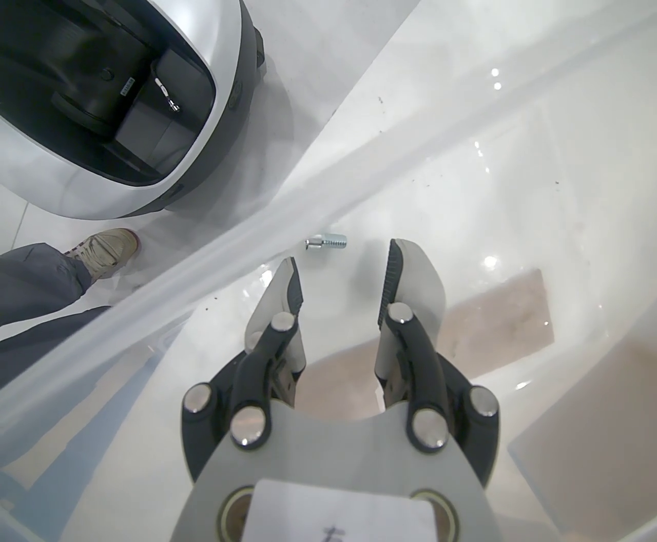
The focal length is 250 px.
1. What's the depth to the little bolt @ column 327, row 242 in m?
0.133 meters
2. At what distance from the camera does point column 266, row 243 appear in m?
0.135 meters
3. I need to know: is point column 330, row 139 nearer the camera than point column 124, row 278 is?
yes
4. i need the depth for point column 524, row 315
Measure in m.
0.156 meters
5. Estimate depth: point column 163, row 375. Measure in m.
0.155 meters
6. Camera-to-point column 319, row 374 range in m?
0.159 meters
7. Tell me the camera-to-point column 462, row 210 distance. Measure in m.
0.136 meters
